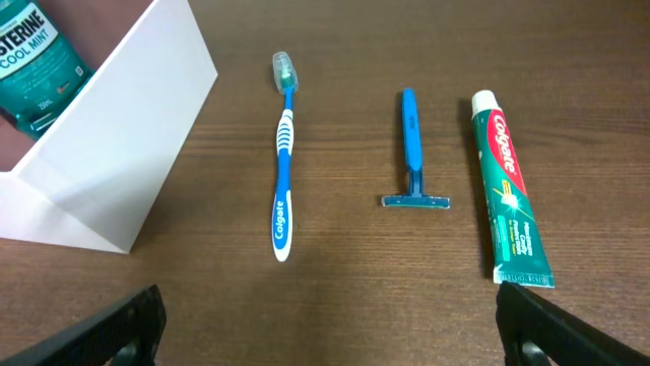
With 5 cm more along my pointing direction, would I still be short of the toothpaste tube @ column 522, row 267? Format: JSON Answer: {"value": true}
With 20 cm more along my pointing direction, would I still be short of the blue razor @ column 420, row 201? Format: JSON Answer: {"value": false}
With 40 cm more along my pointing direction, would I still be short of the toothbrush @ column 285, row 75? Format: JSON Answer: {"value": false}
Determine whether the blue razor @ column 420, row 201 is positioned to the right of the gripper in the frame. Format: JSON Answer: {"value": true}
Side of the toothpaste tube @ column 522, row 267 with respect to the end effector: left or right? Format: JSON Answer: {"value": "right"}
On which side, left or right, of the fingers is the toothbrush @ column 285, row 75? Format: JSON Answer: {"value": "left"}
